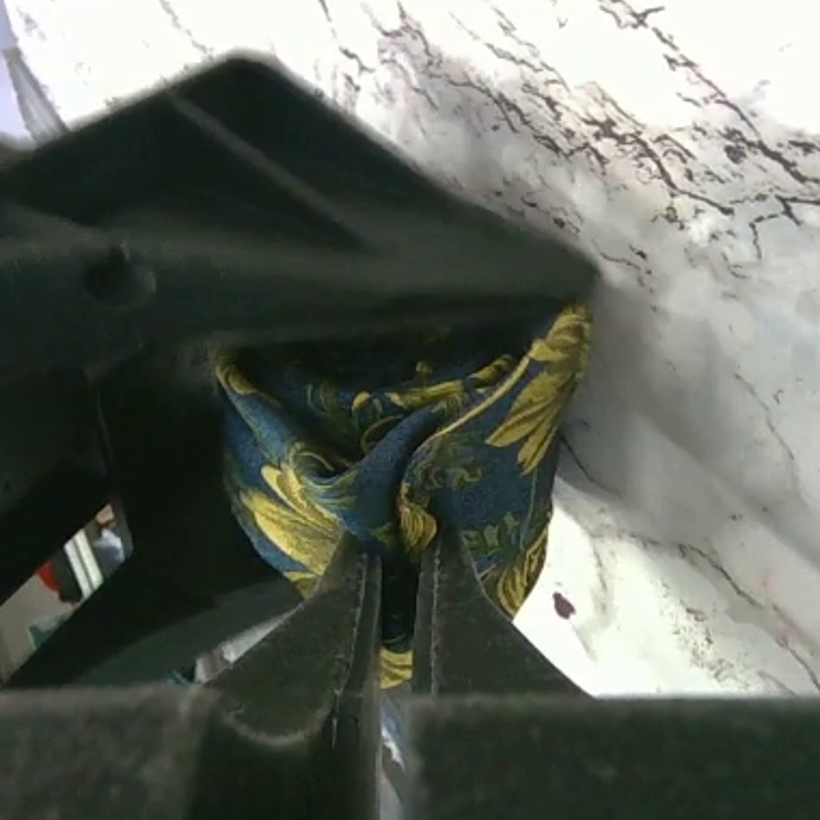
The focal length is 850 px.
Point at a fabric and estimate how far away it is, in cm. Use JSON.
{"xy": [378, 441], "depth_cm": 13.8}
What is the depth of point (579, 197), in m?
0.15
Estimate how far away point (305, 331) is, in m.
0.14
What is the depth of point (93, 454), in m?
0.17
